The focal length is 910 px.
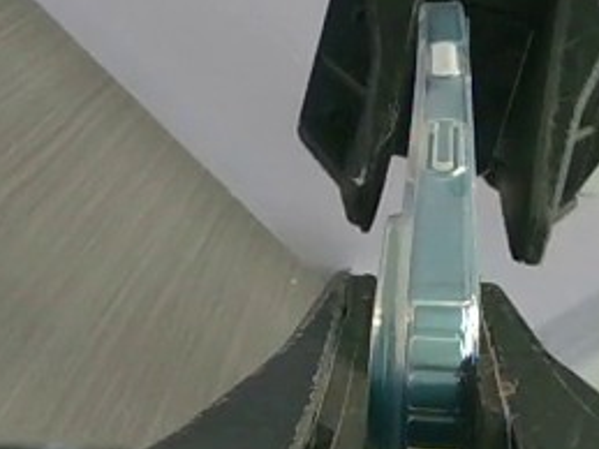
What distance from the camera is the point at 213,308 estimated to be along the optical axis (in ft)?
2.421

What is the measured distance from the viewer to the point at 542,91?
22.2 centimetres

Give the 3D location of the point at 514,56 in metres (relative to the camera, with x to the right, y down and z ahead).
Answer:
(0.060, -0.047, 0.246)

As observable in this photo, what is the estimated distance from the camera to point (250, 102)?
2.832 feet

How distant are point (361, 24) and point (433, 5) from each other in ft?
0.099

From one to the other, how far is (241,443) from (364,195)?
0.157 meters

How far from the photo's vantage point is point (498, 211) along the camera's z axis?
2.870ft

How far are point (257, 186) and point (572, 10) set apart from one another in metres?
0.682

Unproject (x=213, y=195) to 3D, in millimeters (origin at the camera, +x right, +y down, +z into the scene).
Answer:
(-74, -27, 840)

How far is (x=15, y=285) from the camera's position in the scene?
0.599 metres

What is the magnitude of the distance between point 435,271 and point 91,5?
788 mm

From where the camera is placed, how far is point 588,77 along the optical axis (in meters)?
0.222

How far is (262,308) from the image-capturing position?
31.03 inches

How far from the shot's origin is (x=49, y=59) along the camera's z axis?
777mm

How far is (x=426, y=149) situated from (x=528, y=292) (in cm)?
80.3

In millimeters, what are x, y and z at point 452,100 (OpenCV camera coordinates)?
(27, -22, 159)

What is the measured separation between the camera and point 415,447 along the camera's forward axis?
4.14 inches
